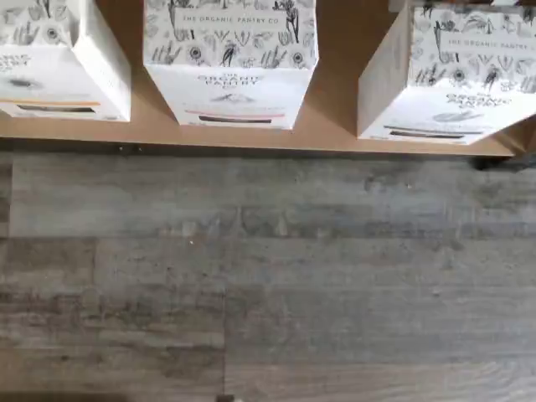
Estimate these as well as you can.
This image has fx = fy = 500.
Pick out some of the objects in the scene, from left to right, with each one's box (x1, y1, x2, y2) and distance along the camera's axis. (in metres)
- white patterned box: [0, 0, 131, 121], 0.366 m
- brown wooden shelf: [0, 0, 533, 156], 0.544 m
- white patterned box: [144, 0, 318, 129], 0.354 m
- white patterned box: [358, 3, 536, 145], 0.356 m

